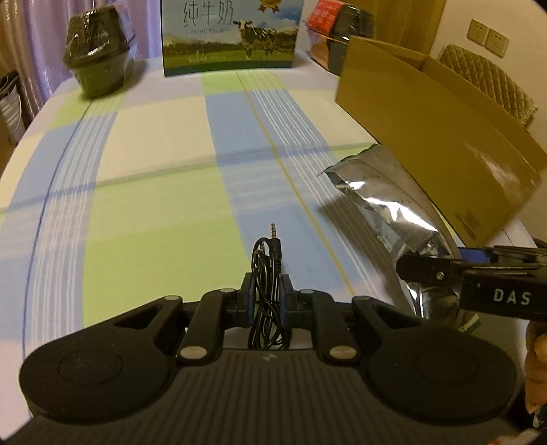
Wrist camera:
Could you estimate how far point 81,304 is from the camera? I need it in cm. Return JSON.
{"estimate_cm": 15.7}
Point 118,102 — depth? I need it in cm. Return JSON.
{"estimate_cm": 34.8}
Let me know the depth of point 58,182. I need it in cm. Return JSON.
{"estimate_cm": 23.1}
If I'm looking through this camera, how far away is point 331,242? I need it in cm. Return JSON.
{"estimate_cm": 22.5}
